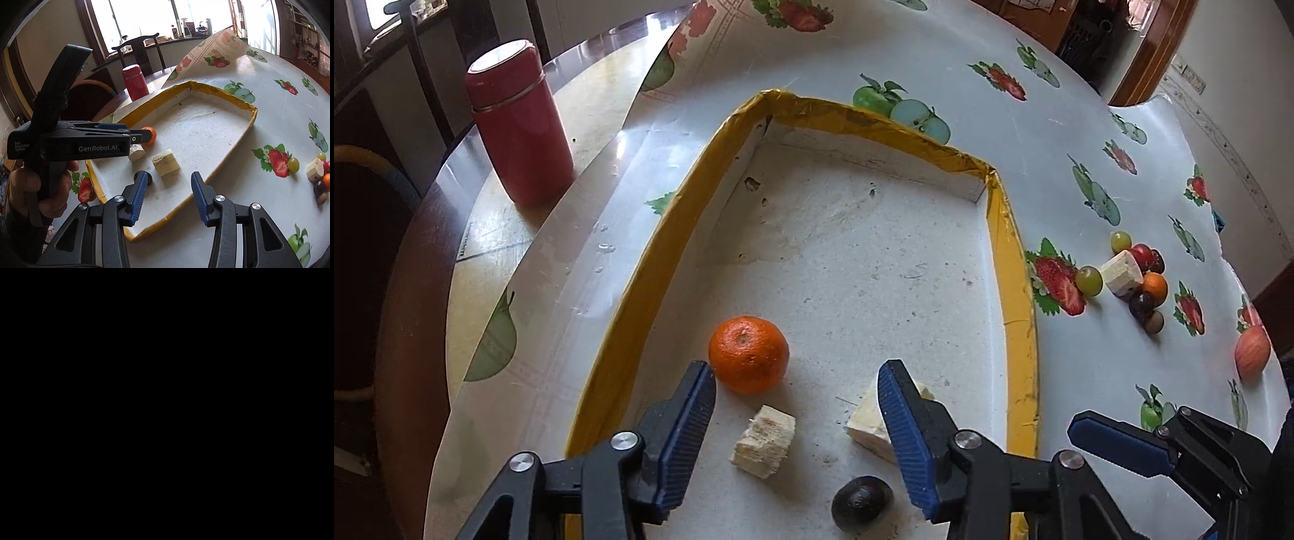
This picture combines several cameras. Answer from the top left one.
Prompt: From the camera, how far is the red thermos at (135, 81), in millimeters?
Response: about 362 millimeters

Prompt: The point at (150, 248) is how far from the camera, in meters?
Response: about 0.118 meters

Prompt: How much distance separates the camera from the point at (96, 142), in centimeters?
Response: about 8.4 centimeters

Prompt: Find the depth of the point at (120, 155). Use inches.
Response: about 4.0 inches

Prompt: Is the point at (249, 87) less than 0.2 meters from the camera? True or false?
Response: false

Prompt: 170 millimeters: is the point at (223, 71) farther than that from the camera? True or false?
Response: true

